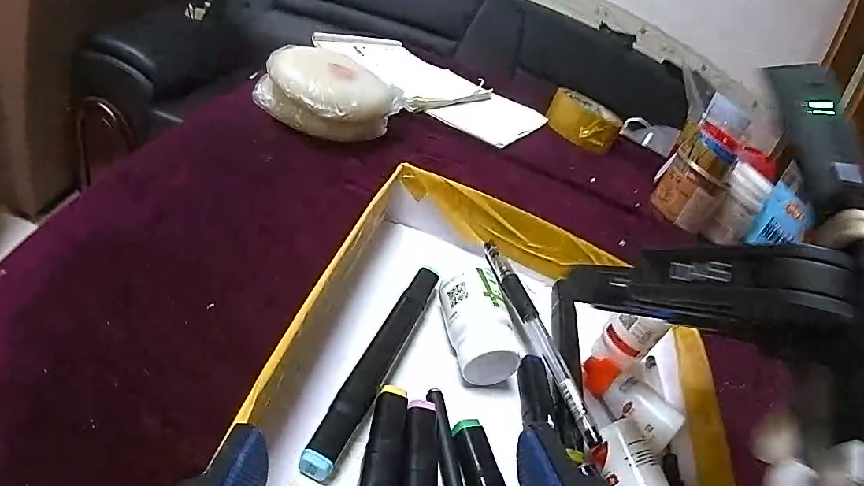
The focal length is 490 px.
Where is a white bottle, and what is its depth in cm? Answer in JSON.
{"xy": [479, 325], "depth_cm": 23.3}
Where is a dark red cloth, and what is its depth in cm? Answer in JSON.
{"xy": [99, 293], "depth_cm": 20.5}
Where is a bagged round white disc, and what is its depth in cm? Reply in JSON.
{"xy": [329, 92], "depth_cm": 34.4}
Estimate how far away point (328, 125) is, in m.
0.36
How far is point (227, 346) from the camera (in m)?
0.21
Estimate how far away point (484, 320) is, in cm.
23.4
